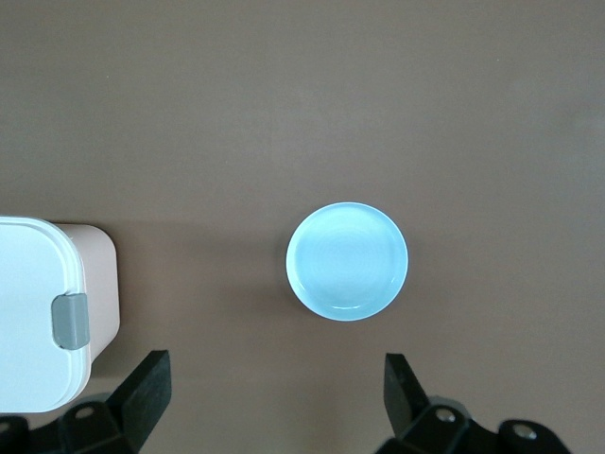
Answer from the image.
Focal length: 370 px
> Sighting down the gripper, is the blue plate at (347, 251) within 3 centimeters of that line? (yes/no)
No
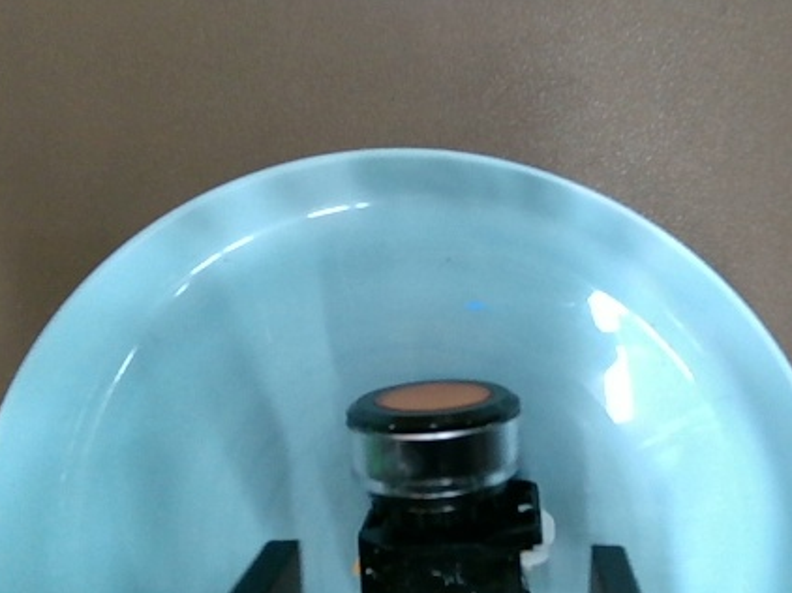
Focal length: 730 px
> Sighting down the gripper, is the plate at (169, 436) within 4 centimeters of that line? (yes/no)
No
